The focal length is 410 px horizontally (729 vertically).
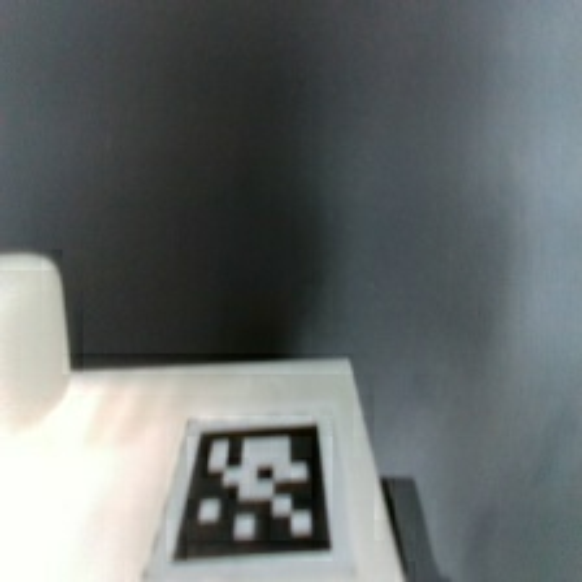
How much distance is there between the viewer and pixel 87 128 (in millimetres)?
90

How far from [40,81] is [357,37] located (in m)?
0.068

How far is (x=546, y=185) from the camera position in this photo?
3.77 inches

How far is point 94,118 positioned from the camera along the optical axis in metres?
0.090

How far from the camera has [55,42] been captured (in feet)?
0.285

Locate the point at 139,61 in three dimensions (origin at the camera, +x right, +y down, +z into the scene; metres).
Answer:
(-0.033, -0.027, 0.088)

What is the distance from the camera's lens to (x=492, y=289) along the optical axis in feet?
0.326

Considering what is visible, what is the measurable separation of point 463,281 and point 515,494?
0.125ft

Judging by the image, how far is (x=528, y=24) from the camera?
3.53 inches

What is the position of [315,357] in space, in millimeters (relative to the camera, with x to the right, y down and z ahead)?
(5, 10, 101)

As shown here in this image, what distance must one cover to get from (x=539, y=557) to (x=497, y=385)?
0.033 metres

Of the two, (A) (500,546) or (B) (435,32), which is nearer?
(B) (435,32)

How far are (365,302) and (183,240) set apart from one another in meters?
0.044

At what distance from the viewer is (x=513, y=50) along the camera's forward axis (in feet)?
0.297

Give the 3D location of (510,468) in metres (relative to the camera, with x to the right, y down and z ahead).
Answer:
(0.056, 0.027, 0.108)

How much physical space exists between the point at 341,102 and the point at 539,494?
3.12 inches

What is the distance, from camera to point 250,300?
0.321ft

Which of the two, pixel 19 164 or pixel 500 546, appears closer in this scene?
pixel 19 164

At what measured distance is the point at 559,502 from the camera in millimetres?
110
